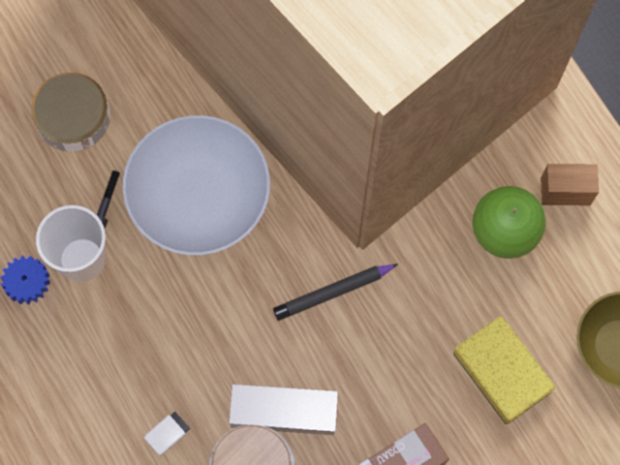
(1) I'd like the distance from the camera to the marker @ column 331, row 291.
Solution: approximately 1.57 m
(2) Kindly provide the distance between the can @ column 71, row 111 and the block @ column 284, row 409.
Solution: approximately 0.41 m
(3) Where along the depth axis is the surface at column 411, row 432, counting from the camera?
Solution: approximately 1.51 m
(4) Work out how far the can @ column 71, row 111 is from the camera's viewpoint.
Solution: approximately 1.61 m
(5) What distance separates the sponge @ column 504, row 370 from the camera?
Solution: approximately 1.53 m
